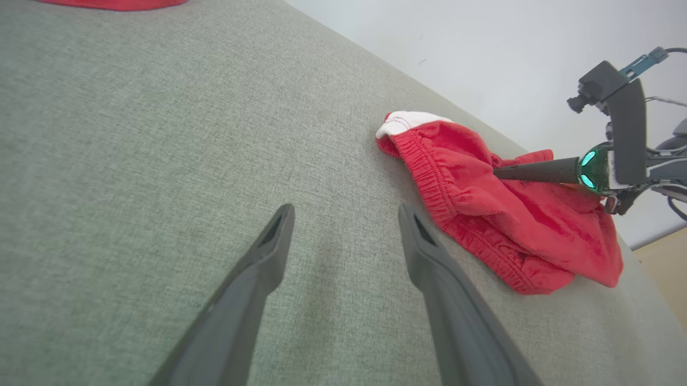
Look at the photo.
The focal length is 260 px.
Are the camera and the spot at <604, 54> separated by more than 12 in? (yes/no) yes
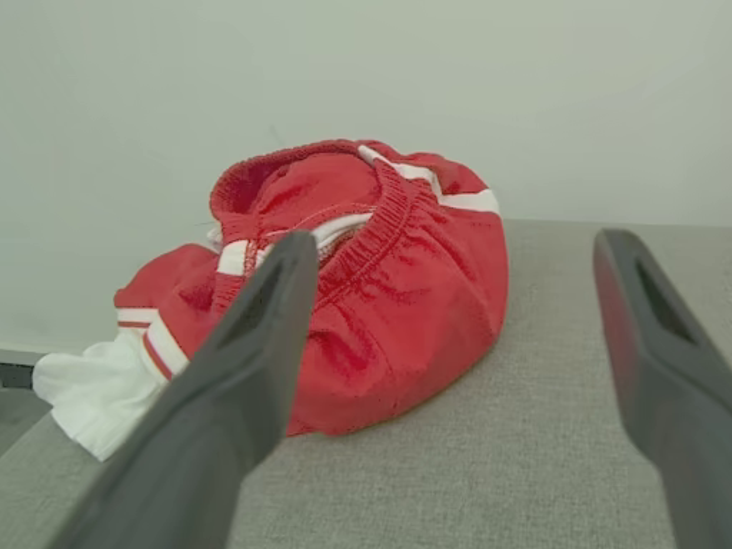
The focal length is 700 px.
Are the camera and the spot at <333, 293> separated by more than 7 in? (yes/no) yes
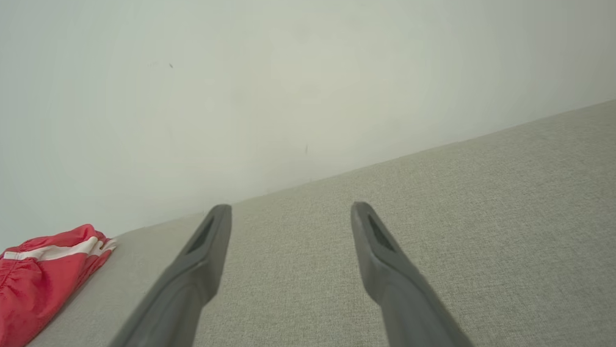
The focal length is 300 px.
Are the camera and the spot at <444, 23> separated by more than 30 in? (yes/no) no
